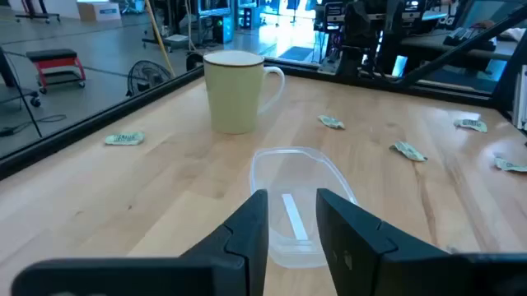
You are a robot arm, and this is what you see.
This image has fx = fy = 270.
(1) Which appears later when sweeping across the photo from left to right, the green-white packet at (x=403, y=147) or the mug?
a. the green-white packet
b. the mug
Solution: a
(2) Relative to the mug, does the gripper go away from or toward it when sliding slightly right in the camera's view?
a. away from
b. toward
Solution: a
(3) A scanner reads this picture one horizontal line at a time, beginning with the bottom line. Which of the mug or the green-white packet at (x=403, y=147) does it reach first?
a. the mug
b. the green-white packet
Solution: b
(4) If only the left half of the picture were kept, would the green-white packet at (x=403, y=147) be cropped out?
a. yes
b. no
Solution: a
